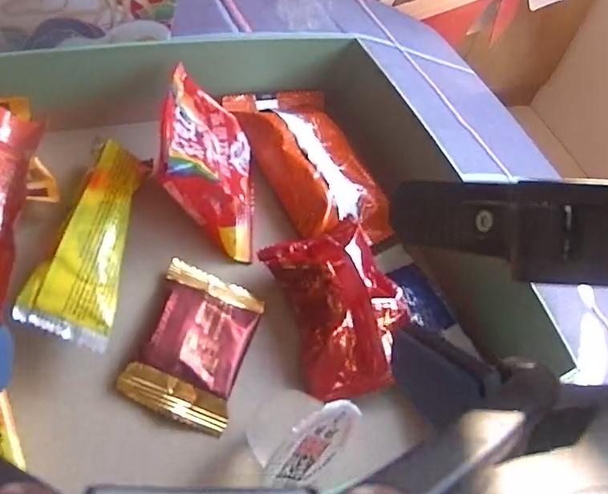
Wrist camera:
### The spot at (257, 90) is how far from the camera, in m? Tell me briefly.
The spot at (257, 90) appears at a camera distance of 0.357m.

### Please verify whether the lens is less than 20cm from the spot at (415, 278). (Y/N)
N

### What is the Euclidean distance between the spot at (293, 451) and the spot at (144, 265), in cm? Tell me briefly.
The Euclidean distance from the spot at (293, 451) to the spot at (144, 265) measures 11.7cm.

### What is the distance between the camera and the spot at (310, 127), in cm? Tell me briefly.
The spot at (310, 127) has a depth from the camera of 34.1cm.

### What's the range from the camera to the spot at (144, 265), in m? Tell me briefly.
The camera sees the spot at (144, 265) at a depth of 0.279m.

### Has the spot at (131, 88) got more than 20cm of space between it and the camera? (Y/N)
Y

